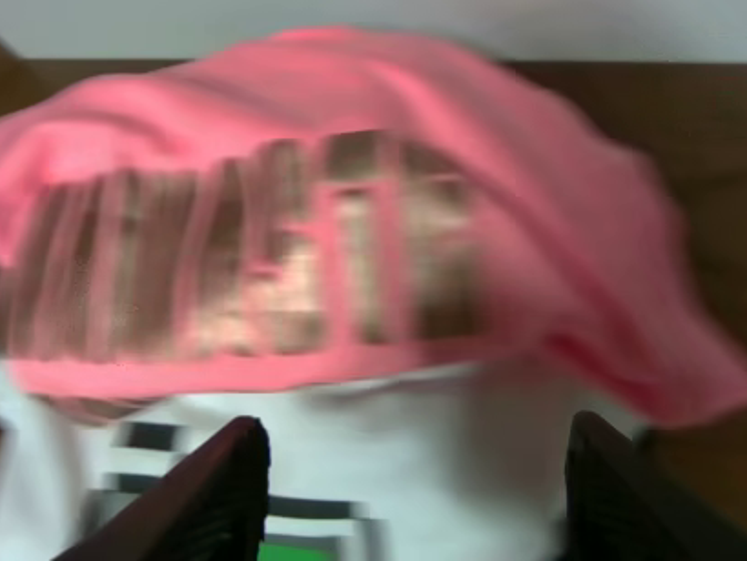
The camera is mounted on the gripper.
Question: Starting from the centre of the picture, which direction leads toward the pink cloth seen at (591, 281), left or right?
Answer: Right

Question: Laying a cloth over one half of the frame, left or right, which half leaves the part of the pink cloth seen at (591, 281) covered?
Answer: Right

